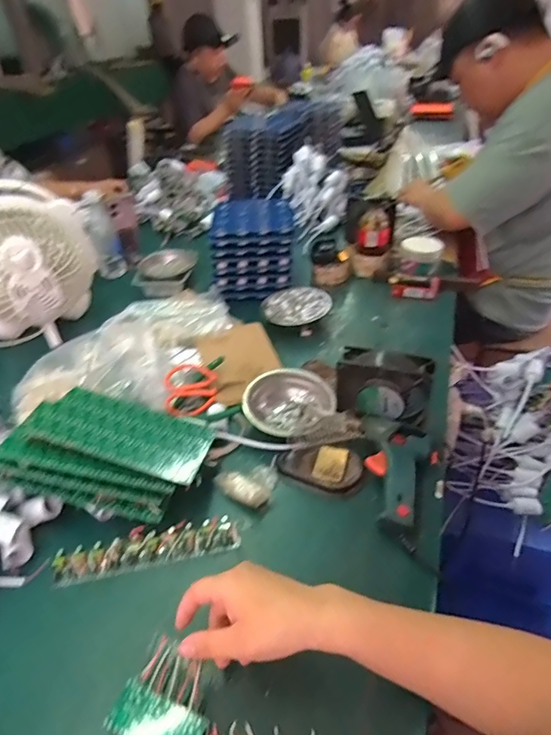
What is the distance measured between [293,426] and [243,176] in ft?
3.537

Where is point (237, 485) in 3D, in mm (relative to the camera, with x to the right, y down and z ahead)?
(-47, 143, 555)

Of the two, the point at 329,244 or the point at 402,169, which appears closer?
the point at 329,244

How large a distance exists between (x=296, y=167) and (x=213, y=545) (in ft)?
3.777

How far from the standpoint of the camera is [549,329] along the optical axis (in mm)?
1285

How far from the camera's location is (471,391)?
45.15 inches

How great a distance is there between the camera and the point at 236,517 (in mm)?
564

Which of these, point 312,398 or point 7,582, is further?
point 312,398

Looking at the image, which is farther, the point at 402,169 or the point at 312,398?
the point at 402,169

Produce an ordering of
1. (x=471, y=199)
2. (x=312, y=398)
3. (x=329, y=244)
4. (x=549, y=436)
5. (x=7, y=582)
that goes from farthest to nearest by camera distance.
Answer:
1. (x=471, y=199)
2. (x=329, y=244)
3. (x=549, y=436)
4. (x=312, y=398)
5. (x=7, y=582)

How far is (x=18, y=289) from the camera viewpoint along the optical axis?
0.778 m

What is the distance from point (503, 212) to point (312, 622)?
3.825 ft

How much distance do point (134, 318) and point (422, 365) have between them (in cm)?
47.5

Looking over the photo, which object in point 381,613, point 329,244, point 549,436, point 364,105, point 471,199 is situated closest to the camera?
point 381,613

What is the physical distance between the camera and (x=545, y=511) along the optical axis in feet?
2.814

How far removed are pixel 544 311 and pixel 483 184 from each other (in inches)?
14.84

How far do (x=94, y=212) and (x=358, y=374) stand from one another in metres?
0.807

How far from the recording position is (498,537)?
0.866 metres

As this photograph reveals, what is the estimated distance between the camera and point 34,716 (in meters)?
0.404

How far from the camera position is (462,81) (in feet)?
4.047

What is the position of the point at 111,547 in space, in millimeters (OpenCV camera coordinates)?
(-182, 199, 505)

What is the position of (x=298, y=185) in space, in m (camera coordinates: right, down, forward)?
(0.067, -0.538, 1.345)

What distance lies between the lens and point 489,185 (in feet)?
3.776
